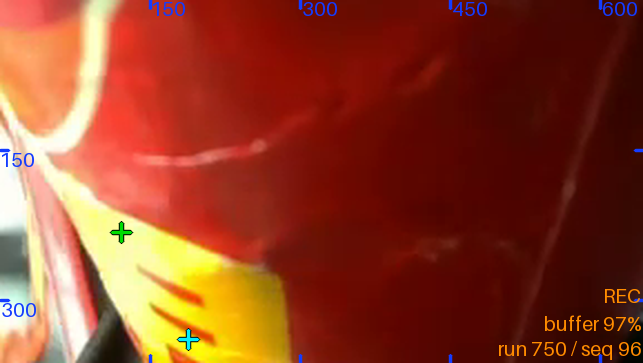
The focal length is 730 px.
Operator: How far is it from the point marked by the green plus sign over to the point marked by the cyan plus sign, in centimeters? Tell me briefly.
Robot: I'd say 1.3 cm.
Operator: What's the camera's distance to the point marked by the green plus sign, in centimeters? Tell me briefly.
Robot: Close to 5.6 cm.
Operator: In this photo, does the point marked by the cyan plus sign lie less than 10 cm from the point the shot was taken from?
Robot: Yes
